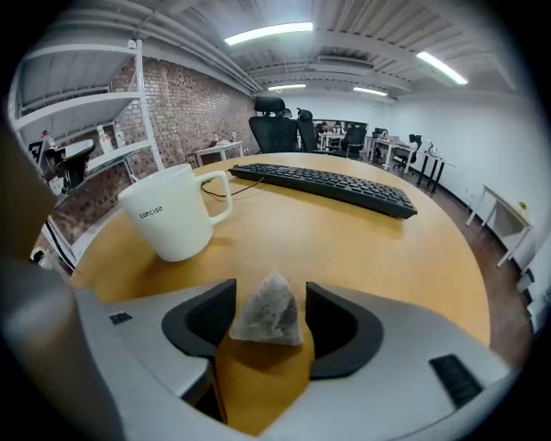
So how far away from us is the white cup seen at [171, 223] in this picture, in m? 0.112m
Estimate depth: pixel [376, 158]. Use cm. 313.2cm
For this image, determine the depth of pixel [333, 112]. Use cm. 323.3cm
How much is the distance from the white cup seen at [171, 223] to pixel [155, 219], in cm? 1.7cm
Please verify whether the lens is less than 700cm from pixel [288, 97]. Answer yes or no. Yes
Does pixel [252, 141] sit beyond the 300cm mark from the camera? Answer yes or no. Yes
